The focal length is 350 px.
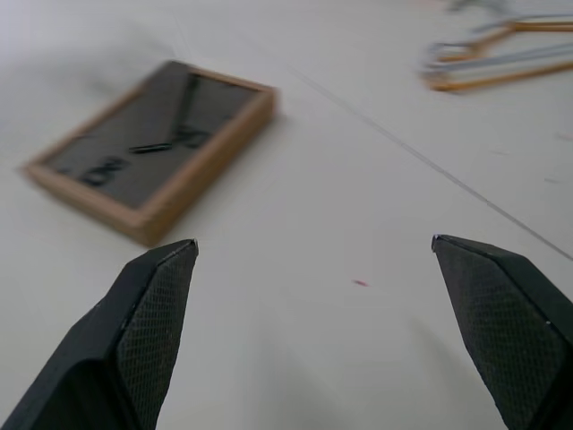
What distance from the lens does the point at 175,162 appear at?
0.782 ft

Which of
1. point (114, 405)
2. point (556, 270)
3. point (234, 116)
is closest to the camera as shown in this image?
point (114, 405)

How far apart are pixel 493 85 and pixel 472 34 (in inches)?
3.51

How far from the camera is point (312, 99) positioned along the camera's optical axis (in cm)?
31.0

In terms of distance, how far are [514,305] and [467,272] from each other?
0.018 meters

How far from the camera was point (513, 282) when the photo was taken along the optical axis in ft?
0.226

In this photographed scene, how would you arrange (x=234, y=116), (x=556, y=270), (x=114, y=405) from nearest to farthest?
1. (x=114, y=405)
2. (x=556, y=270)
3. (x=234, y=116)

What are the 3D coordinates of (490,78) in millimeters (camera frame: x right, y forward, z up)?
(186, 311, 122)

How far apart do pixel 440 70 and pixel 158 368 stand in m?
0.349

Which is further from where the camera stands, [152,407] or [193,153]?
[193,153]

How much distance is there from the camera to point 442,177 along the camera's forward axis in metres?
0.243

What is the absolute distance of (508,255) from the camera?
0.252 feet

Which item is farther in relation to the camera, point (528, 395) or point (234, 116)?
point (234, 116)

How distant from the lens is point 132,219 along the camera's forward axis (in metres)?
0.209

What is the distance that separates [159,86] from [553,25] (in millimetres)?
389

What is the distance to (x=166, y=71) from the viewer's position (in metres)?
0.318

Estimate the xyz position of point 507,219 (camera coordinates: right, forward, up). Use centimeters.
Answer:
(13.8, 21.4, -0.3)

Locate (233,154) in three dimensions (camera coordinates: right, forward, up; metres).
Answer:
(-0.036, 0.262, 0.045)

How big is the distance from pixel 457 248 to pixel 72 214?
0.839 ft

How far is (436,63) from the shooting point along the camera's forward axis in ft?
1.088

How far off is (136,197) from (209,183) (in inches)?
2.00

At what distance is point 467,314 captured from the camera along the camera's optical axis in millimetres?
85

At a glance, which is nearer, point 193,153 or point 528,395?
point 528,395
